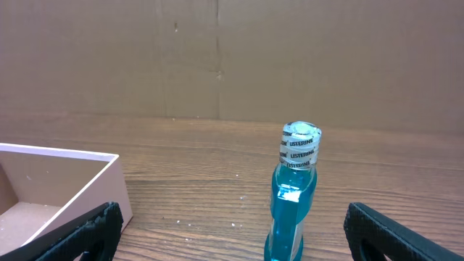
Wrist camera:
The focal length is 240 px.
What distance lies between the bottle and the tips of the gripper? No need to be exact.
approx 114 mm
